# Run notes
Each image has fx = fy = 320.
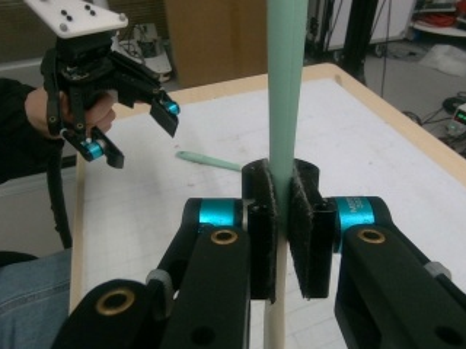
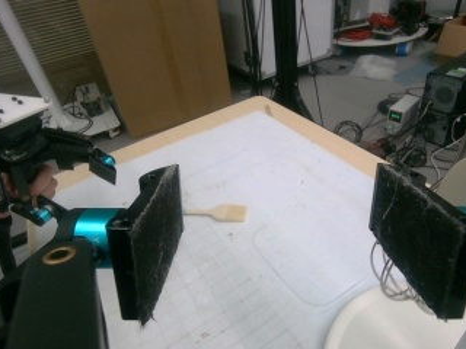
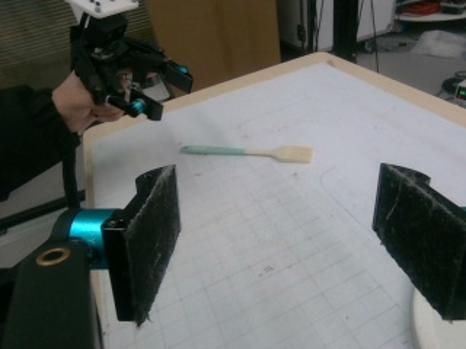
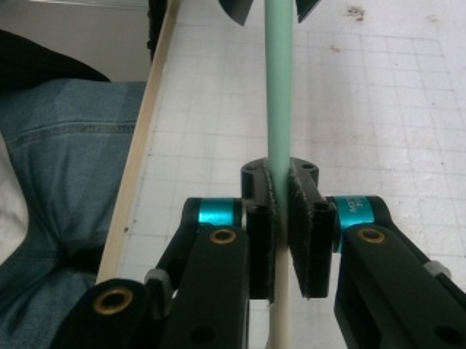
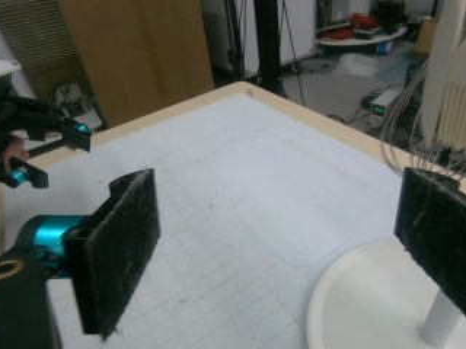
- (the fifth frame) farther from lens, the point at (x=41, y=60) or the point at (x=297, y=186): point at (x=41, y=60)
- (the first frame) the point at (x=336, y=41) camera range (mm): 2003
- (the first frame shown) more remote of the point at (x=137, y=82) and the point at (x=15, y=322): point at (x=15, y=322)
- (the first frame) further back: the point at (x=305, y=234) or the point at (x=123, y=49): point at (x=123, y=49)
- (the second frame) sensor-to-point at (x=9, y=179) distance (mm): 360
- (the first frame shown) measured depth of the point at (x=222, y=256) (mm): 63
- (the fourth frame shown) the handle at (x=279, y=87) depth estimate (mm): 85
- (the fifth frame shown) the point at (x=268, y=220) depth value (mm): 406
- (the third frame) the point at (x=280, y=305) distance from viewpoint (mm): 281
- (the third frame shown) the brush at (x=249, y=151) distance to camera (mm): 467
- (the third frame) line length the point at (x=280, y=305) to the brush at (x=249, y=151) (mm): 241
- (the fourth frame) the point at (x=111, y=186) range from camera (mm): 329
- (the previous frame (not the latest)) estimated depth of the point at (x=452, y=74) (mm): 261
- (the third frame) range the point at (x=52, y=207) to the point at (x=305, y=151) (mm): 1428
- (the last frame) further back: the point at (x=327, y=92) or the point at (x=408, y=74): point at (x=327, y=92)
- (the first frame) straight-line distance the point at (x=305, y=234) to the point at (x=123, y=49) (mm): 2407
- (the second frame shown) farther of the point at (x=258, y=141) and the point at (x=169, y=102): point at (x=169, y=102)
